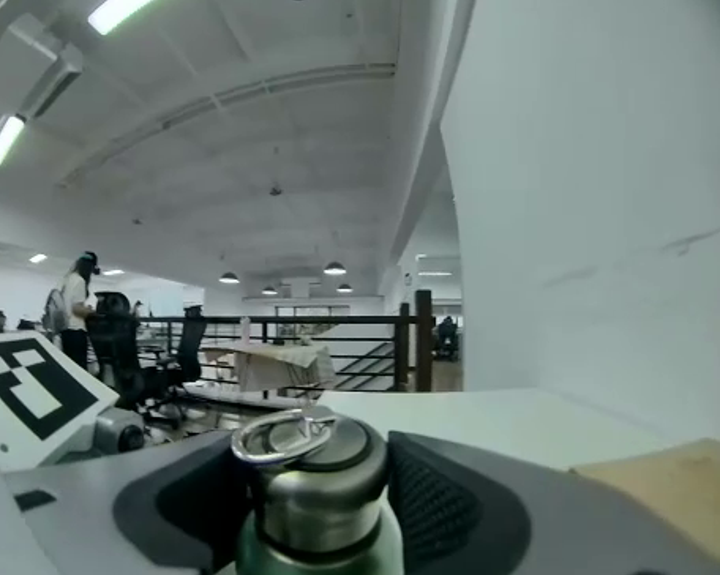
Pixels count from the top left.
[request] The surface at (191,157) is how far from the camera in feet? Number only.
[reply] 10.2
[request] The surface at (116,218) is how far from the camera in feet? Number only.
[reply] 12.2
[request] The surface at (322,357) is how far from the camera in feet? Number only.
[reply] 6.3
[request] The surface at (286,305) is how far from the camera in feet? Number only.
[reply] 18.5
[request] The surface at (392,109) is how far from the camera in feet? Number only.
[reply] 8.8
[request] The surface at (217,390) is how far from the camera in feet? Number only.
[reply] 7.7
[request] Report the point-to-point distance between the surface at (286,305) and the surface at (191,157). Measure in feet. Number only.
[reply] 12.4
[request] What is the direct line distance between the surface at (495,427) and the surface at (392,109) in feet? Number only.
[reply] 11.1
